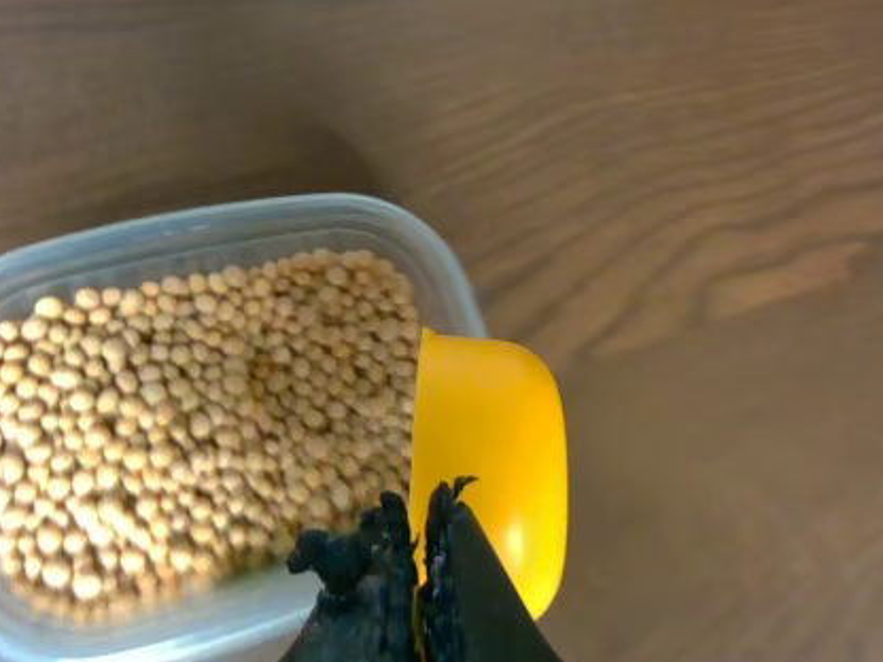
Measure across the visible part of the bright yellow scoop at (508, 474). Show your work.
Actual size ≈ 2.9 cm
Endpoints: (411, 469), (566, 477)
Apparent size = √((566 - 411)² + (477 - 469)²) = 155 px
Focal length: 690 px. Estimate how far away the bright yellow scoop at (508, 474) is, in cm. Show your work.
Distance = focal length · actual size / apparent size = 690 · 2.9 / 155 = 12.9 cm
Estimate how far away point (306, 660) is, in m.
0.065
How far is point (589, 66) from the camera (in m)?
0.352
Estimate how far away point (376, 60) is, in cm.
32.0
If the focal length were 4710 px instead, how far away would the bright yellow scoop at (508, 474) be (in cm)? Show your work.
Distance = focal length · actual size / apparent size = 4710 · 2.9 / 155 = 88.1 cm
